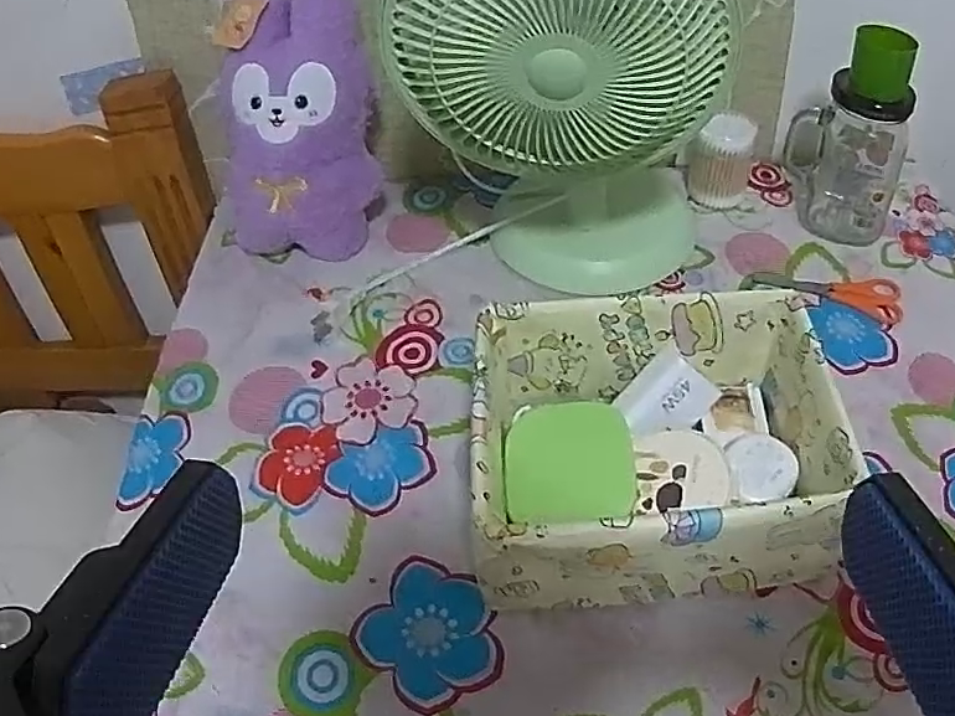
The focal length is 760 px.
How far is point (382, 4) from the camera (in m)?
0.449
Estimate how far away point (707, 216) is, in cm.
68.1
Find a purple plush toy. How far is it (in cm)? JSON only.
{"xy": [295, 88], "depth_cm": 58.2}
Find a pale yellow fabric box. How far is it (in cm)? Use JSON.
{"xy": [578, 346], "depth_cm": 47.0}
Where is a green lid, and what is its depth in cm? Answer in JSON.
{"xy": [882, 55], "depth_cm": 53.9}
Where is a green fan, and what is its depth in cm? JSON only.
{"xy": [558, 15], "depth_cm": 41.2}
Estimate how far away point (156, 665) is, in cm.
8.0
